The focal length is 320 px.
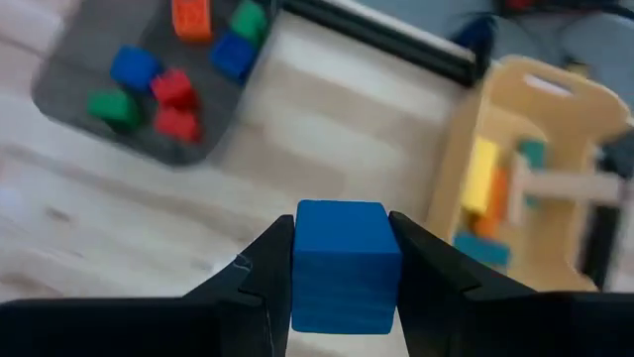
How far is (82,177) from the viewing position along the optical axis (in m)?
0.302

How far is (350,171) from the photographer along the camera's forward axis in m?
0.342

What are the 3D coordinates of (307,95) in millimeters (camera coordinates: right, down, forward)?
(-9, -87, 343)

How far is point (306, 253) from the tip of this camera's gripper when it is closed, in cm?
2.9

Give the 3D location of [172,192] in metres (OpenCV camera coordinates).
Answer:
(-0.140, 0.015, 0.313)

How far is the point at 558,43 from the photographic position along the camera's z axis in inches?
14.83

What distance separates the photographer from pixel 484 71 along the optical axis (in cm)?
34.5

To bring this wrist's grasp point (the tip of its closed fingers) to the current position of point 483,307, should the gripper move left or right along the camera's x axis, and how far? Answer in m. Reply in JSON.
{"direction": "right", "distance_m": 0.018}

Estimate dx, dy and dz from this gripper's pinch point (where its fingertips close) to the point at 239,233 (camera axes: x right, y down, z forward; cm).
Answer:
(-8.7, 3.7, 21.1)

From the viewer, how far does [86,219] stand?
0.982 ft

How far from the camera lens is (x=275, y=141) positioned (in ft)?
1.094

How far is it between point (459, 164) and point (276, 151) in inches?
6.96

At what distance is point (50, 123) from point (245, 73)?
190mm

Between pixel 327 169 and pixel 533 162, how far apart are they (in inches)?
9.02

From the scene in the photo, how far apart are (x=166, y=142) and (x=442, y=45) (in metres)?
0.312

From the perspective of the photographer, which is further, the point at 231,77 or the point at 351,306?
the point at 231,77

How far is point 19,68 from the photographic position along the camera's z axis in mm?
302

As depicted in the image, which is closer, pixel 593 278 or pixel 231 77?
pixel 231 77

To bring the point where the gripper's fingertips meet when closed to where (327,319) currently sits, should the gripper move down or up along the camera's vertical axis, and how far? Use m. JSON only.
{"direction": "down", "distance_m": 0.021}

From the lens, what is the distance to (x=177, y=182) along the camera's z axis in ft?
1.033

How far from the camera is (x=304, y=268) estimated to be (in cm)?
8.4

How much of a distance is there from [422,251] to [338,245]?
21mm

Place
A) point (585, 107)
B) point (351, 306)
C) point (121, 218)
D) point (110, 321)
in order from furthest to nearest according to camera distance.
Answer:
point (585, 107)
point (121, 218)
point (351, 306)
point (110, 321)

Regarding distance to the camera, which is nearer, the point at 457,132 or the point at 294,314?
the point at 294,314

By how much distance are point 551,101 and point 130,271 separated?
1.550 feet

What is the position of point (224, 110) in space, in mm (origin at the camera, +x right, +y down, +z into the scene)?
(-93, -68, 327)

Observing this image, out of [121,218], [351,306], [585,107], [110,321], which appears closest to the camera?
[110,321]
